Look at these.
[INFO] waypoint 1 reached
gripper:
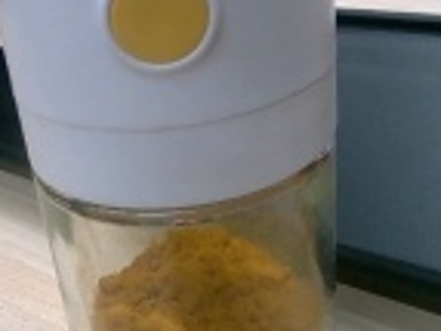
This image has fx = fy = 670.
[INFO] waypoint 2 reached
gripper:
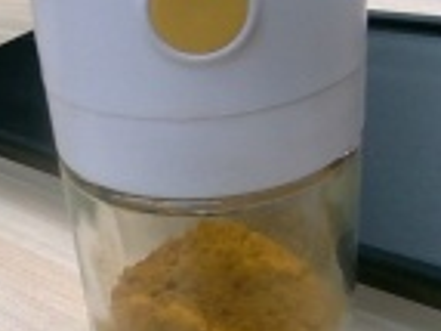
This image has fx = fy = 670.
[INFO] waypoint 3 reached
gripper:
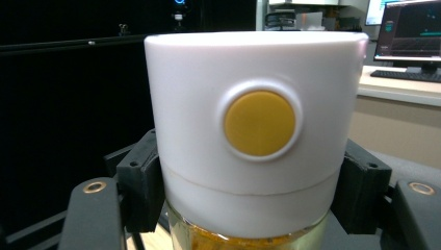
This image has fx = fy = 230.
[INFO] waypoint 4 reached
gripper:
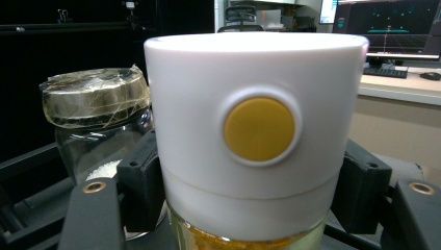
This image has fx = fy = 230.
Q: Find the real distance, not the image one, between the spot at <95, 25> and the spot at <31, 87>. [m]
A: approx. 0.403 m
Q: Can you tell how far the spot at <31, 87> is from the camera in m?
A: approx. 0.903 m
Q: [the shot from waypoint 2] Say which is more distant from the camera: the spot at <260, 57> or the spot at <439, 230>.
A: the spot at <439, 230>
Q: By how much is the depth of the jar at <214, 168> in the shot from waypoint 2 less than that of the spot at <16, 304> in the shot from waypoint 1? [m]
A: 0.110 m
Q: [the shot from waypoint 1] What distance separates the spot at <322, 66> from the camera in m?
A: approx. 0.122 m
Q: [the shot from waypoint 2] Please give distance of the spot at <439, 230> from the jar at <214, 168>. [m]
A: approx. 0.150 m
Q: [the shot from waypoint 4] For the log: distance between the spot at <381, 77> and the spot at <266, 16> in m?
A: approx. 4.639 m
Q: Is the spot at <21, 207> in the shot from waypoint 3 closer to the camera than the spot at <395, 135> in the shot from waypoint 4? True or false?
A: true
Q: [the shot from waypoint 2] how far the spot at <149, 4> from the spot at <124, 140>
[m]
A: approx. 0.024 m
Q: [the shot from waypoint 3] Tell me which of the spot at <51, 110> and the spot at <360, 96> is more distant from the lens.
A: the spot at <360, 96>
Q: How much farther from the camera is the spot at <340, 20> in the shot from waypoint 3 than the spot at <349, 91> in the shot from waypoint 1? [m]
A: 6.275 m
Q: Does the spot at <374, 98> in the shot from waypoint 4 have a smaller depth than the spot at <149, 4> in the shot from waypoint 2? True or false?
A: false
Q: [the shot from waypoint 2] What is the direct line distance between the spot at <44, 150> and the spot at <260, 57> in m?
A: approx. 0.203 m
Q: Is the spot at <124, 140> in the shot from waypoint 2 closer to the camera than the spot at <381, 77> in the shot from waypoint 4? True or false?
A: true
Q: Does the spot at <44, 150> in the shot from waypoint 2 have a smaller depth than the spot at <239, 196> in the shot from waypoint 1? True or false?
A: false
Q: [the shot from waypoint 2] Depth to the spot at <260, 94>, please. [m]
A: approx. 0.111 m
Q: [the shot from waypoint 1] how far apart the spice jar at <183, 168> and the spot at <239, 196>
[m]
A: approx. 0.012 m
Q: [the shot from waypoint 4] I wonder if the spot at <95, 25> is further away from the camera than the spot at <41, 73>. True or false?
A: true
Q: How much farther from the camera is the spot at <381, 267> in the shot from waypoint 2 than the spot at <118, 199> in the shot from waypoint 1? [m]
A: 0.106 m
